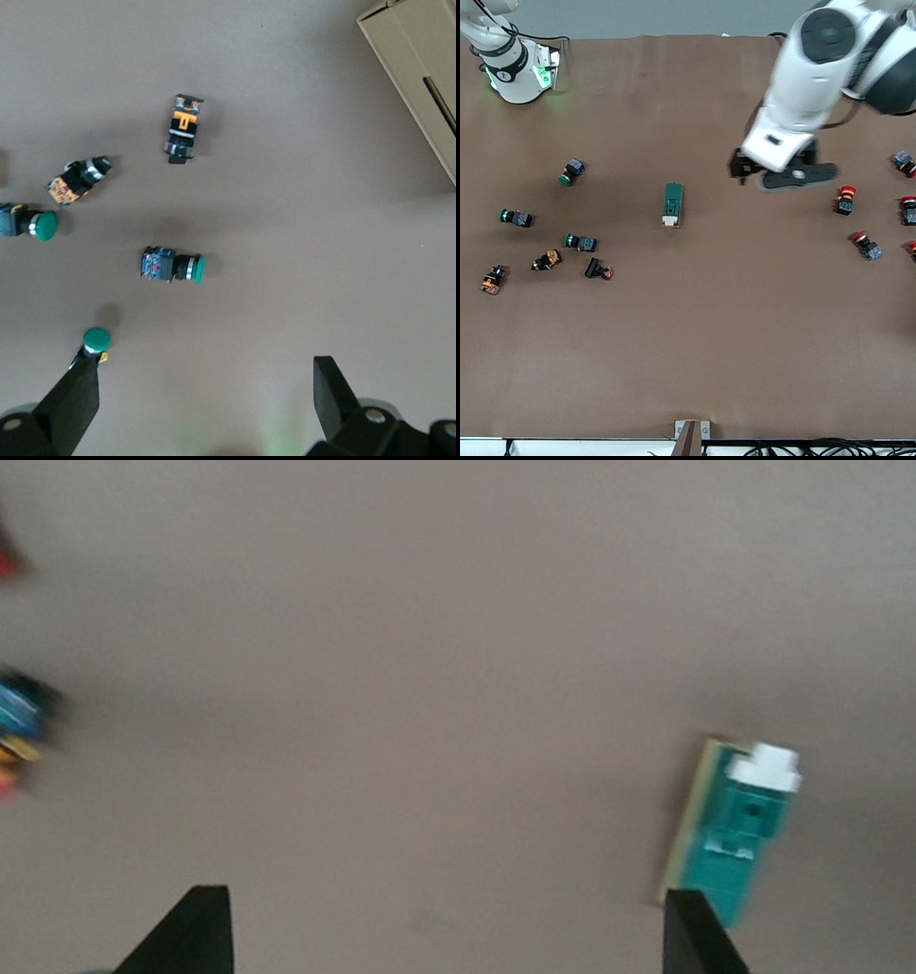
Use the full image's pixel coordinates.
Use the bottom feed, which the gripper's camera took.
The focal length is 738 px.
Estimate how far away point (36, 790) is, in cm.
47.9
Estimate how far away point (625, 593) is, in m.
0.479
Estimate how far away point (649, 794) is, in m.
0.501
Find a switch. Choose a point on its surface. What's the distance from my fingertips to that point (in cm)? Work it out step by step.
Where the fingertips would meet: pixel (447, 929), depth: about 16.4 cm
Switch: pixel (732, 828), depth: about 46.0 cm
Forward = object depth - fingertip depth = 46.0 - 16.4 = 29.6 cm
Right of the fingertips: about 16.1 cm
Down from the fingertips: about 4.9 cm
Distance = sqrt(forward^2 + right^2 + down^2) = sqrt(29.6^2 + 16.1^2 + 4.9^2) = 34.0 cm
